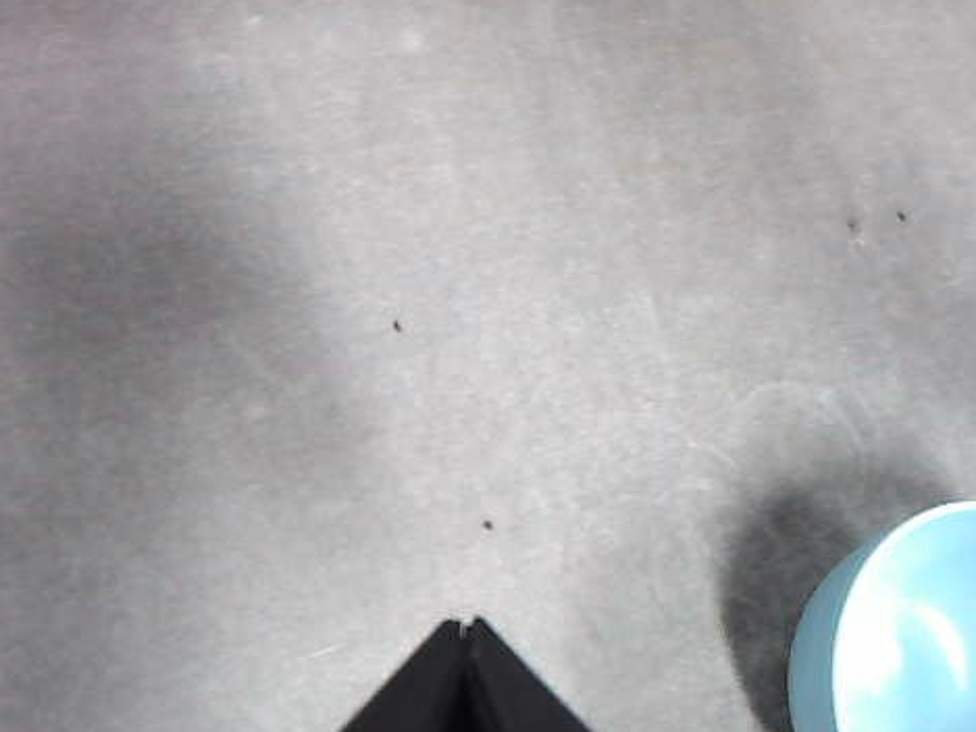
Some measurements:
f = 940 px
Looking down the gripper's axis, the fingertips are behind the blue bowl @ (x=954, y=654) by 7.0 inches.
Laterally, the blue bowl lies away from the gripper tips by 6.9 inches right.
The up/down move of the end effector in its own frame that lines it up with the blue bowl is 4.4 inches down.
